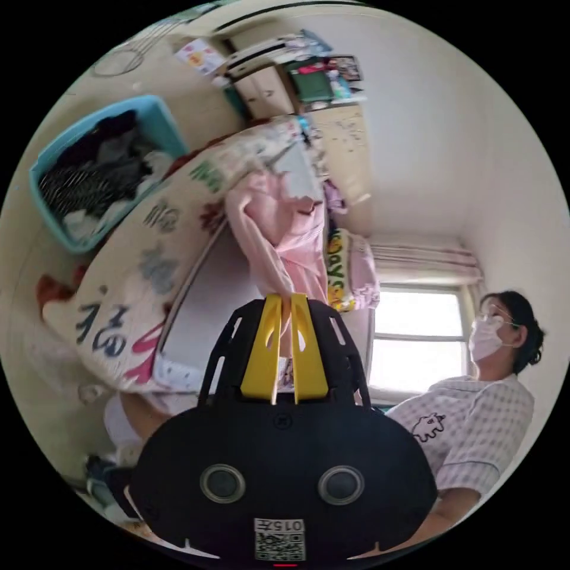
### Measure the point at column 198, row 351 to the point at column 361, row 150, straight line. In feet, please.
about 7.7 feet

### Pick the farther one: the point at column 361, row 150 or the point at column 401, row 338.
the point at column 401, row 338

### Range to the point at column 179, row 308? In feet, please.
about 0.9 feet

